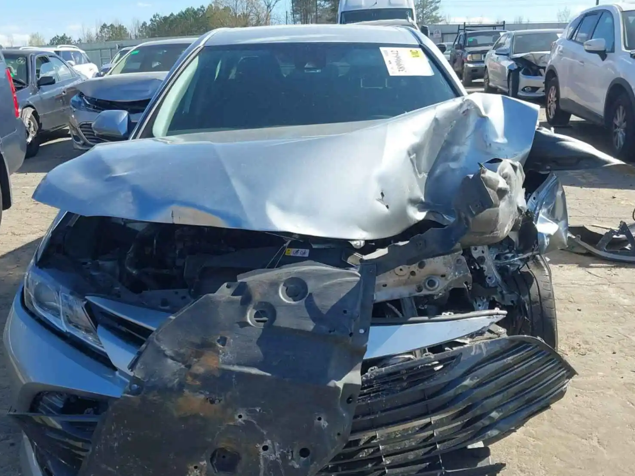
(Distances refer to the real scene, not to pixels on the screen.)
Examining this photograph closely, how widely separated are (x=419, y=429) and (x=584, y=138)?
890 centimetres

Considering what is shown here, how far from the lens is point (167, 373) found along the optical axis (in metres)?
1.66

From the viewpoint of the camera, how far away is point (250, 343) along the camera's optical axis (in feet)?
5.49

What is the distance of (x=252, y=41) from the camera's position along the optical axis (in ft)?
12.6

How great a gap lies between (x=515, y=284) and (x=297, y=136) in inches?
42.6

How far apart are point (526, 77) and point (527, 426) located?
37.4 ft

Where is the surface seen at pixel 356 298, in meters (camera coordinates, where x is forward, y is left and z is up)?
(1.75, -0.10, -0.16)

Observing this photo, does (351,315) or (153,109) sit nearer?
(351,315)

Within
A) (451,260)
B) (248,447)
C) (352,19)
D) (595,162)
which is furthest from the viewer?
(352,19)

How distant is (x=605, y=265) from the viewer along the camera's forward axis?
4.80m

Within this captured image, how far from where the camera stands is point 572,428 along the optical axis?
2881 mm

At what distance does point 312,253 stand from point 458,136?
2.89ft

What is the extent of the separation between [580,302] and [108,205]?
314 cm

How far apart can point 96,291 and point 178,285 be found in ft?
1.03

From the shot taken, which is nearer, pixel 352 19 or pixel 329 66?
pixel 329 66

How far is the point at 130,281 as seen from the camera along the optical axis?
245cm

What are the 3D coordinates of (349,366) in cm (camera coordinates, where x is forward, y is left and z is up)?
(167, -8, -33)

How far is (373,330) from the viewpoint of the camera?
1.94 meters

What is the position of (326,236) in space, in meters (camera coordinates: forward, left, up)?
(2.00, -0.03, 0.00)

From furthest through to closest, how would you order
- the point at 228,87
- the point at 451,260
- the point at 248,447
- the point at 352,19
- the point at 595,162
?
the point at 352,19 → the point at 228,87 → the point at 595,162 → the point at 451,260 → the point at 248,447

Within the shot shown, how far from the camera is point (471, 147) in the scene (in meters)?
2.66

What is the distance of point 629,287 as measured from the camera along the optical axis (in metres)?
4.38

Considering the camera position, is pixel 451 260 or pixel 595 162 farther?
pixel 595 162
